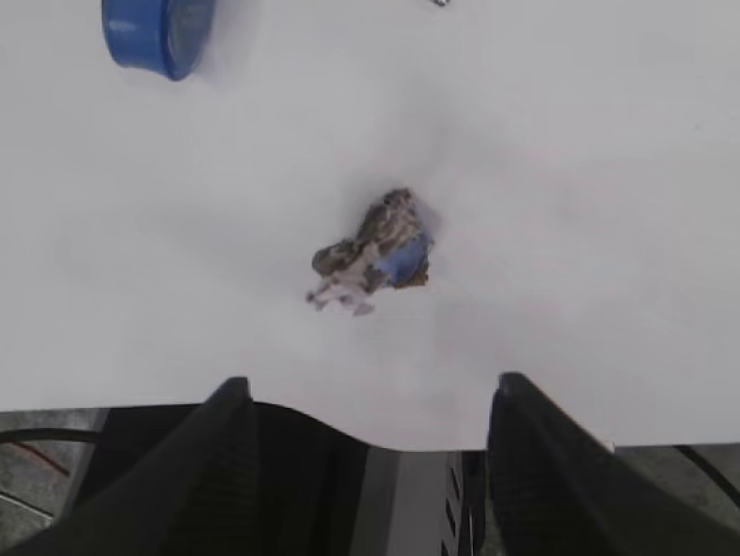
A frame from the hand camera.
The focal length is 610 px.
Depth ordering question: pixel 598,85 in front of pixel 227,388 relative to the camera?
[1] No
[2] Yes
[1]

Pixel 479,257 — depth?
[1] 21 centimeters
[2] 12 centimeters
[1]

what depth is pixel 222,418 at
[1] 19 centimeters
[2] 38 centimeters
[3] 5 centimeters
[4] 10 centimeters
[4]

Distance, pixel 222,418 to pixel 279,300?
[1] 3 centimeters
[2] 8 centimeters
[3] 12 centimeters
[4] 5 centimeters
[3]

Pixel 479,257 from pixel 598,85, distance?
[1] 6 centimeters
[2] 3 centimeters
[1]

